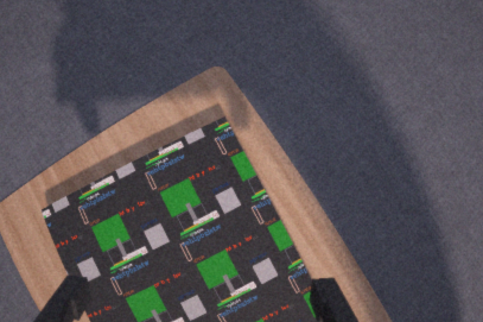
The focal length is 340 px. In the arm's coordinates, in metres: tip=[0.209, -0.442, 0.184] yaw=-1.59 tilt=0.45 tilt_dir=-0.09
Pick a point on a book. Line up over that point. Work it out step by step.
Book: pixel (192, 269)
Where the gripper would land: (201, 273)
Gap right in the image: about -0.006 m
Gap up in the image: about 0.003 m
Image right, in the arm's axes = (cos(yaw), sin(yaw)) = (cos(-1.59), sin(-1.59)) = (-0.019, -1.000)
Image up, in the arm's axes = (-sin(yaw), cos(yaw)) = (1.000, -0.019)
Move = gap right * image right + gap up * image up = -0.006 * (-0.019, -1.000) + 0.003 * (1.000, -0.019) = (0.003, 0.006) m
Goal = tip + move = (0.209, -0.442) + (0.003, 0.006) = (0.212, -0.436) m
Distance to move = sqrt(0.003^2 + 0.006^2) = 0.007 m
Lined up to begin with (within 0.02 m)? 0.007 < 0.02, so yes
